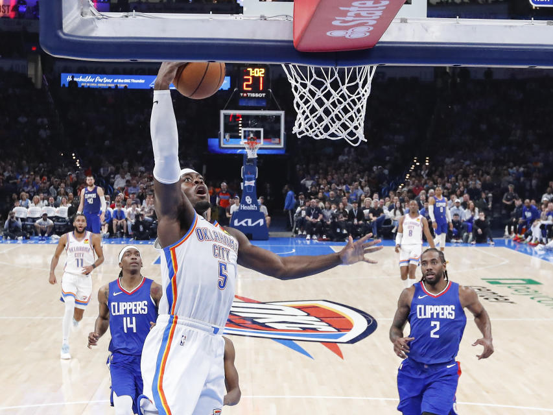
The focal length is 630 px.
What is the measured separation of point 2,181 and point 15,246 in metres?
6.18

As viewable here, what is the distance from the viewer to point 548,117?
25792mm

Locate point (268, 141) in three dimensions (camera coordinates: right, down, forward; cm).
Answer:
(-21, -183, 1742)

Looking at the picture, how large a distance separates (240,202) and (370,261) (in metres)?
15.6

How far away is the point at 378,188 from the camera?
23808 millimetres

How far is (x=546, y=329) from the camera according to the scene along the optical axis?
27.7 feet

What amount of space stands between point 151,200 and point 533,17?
53.5 feet

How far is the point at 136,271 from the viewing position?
5152 millimetres

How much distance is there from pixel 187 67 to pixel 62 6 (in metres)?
0.68

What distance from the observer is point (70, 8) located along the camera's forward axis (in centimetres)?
318

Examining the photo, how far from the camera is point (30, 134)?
83.3 ft

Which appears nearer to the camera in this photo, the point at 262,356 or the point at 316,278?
the point at 262,356

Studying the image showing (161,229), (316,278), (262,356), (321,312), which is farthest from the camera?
(316,278)

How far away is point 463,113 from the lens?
26617 mm

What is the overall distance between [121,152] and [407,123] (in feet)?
39.3

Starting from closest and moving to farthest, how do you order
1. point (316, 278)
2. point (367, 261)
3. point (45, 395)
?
point (367, 261) → point (45, 395) → point (316, 278)

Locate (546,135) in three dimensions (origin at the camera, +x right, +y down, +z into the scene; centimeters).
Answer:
(1068, -286, 2519)

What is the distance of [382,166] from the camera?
2538cm

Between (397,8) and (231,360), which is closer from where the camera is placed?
(397,8)

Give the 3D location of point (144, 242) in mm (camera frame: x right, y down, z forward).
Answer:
(-3721, 994, 17773)

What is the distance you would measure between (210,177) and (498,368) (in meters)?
20.4

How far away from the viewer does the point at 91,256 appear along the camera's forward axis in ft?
25.1

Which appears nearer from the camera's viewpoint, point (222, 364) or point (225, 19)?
point (222, 364)
